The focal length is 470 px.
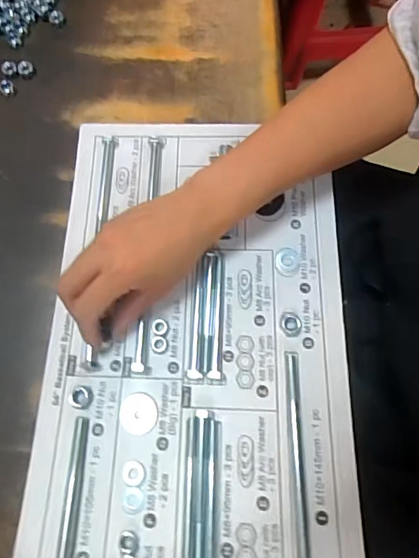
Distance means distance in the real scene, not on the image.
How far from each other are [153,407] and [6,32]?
0.43 meters

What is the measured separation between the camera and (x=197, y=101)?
1.511ft

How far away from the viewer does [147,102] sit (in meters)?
0.46

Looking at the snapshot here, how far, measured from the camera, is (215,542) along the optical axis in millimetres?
352

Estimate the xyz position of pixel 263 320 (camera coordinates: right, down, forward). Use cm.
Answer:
(4.3, 3.1, 39.4)

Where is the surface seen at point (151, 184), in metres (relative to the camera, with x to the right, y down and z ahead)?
(-0.055, -0.092, 0.433)

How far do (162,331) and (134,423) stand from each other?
0.236ft

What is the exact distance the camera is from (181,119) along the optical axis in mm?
453

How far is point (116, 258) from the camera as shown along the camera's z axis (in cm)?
33.0

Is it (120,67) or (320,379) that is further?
(120,67)

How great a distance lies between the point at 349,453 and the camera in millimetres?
368

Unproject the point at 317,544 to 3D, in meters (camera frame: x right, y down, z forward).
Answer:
(0.073, 0.178, 0.351)

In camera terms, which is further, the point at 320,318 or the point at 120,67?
the point at 120,67

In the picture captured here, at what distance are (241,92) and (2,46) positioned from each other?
27.0cm

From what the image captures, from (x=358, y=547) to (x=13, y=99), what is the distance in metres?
0.49

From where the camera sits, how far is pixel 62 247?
0.42 meters

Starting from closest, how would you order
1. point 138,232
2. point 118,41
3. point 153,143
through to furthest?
point 138,232, point 153,143, point 118,41

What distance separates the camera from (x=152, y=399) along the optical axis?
0.38 meters

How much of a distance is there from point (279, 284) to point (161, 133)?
182mm

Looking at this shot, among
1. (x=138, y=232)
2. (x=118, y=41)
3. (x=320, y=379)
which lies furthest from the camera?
(x=118, y=41)

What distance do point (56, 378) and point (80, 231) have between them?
0.13 m

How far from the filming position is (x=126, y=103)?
18.11 inches

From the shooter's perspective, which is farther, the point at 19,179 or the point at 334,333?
the point at 19,179
